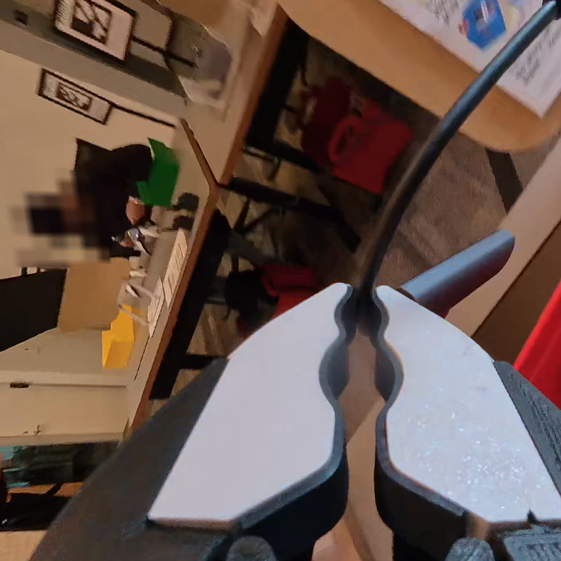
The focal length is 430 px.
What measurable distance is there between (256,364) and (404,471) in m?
0.041

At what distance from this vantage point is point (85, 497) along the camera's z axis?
0.232 feet

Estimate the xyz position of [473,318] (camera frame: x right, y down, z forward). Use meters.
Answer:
(0.245, 0.047, 0.494)

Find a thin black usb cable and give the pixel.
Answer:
[427,154]

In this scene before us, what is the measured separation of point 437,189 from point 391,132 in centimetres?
30.1

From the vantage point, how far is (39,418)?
5218 millimetres

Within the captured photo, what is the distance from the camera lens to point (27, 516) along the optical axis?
2.813m

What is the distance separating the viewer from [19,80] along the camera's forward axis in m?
3.933

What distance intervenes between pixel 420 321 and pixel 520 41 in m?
0.071

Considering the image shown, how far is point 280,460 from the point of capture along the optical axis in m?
0.071

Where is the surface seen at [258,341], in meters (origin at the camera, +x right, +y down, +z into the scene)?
(-0.003, 0.015, 0.103)

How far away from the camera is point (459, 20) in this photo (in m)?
0.269

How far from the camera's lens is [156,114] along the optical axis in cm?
419.8

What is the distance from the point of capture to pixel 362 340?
1.189m
